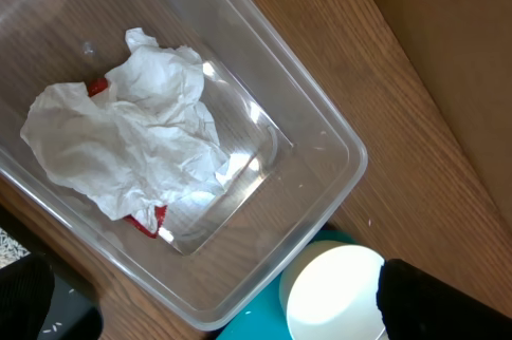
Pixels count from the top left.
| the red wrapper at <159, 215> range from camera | 10.9 in |
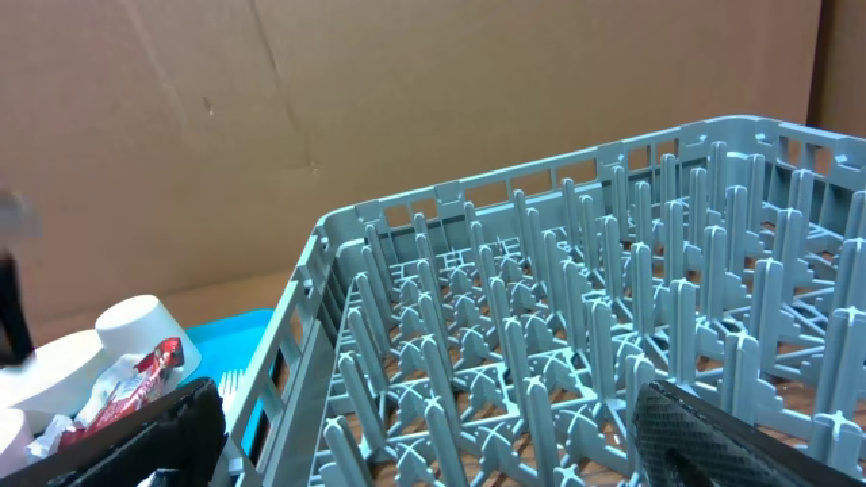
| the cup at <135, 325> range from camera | 16.3 in |
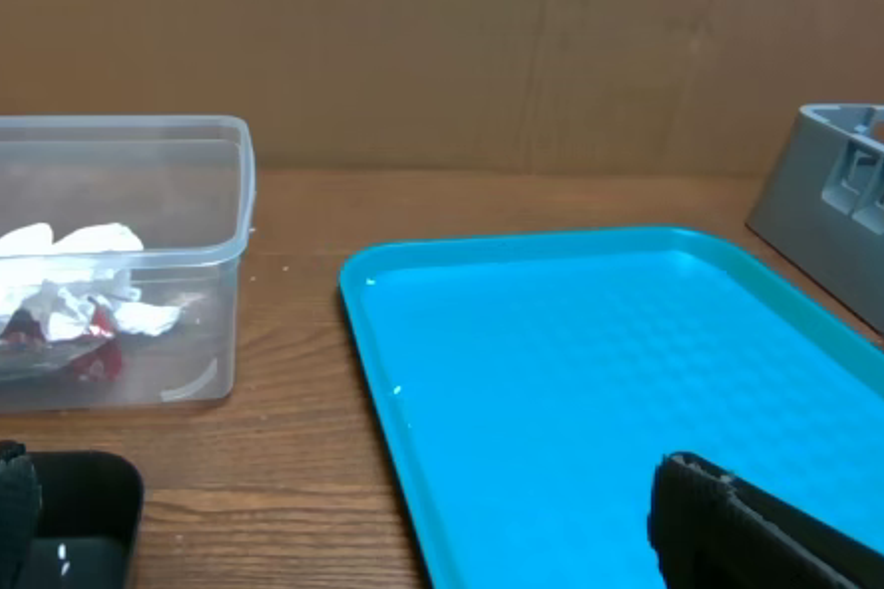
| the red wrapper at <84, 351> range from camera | 12.1 in |
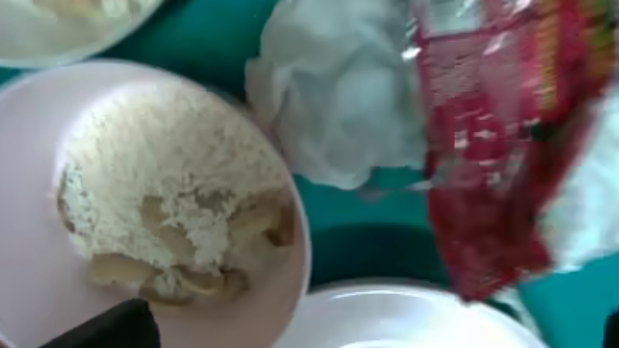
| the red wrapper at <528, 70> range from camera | 6.5 in |
